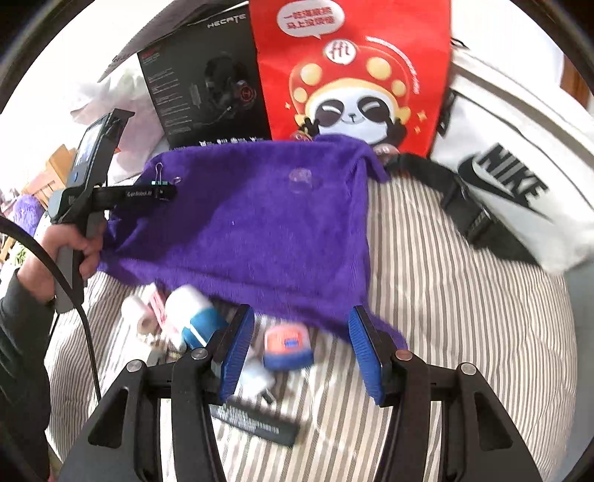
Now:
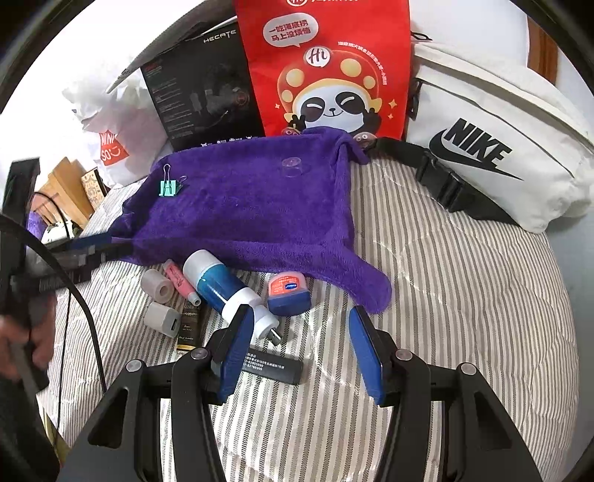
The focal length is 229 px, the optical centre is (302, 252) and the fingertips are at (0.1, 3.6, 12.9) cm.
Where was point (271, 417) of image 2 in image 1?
[263, 473]
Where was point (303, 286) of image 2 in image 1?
[305, 342]
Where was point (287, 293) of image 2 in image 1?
[286, 350]
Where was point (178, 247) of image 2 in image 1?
[164, 274]
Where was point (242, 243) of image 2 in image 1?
[236, 285]
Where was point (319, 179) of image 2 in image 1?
[331, 198]
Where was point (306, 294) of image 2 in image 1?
[308, 353]
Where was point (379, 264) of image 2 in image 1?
[395, 315]
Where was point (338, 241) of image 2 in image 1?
[350, 286]
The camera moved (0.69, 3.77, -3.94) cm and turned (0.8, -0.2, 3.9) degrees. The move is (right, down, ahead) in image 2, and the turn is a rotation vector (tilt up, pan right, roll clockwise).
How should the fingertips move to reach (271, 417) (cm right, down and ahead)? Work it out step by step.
Same point in image 1: (263, 473)
Lens distortion: too large to triangulate
Depth ≈ 14.4 cm
Right of the camera ≈ -2.4 cm
Down from the camera ≈ 13.0 cm
Offset = (right, down, depth) - fingertips = (-2.4, 13.0, 14.4) - (0.1, 3.6, 12.9) = (-2.5, 9.4, 1.5) cm
If I closed now, would that point be between the fingertips? no
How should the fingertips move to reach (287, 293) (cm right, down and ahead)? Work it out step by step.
Same point in image 1: (286, 350)
Lens distortion: too large to triangulate
Depth ≈ 18.5 cm
Right of the camera = (x - centre x) · depth / focal length = (287 - 302) · 18.5 / 229 = -1.2 cm
Down from the camera = (y - centre y) · depth / focal length = (293 - 252) · 18.5 / 229 = 3.3 cm
Offset = (right, down, depth) - fingertips = (-1.2, 3.3, 18.5) - (0.1, 3.6, 12.9) = (-1.3, -0.3, 5.6) cm
If I closed now, would that point be between the fingertips? no
